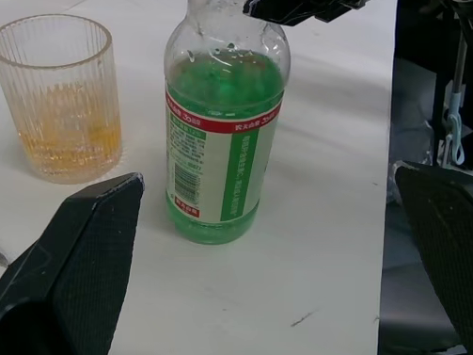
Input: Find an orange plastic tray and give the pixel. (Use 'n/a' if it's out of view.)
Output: n/a
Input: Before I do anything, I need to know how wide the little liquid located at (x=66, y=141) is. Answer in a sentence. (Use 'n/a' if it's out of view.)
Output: That'd be about 0.064 metres.
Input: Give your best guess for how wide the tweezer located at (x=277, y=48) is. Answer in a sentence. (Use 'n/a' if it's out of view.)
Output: n/a
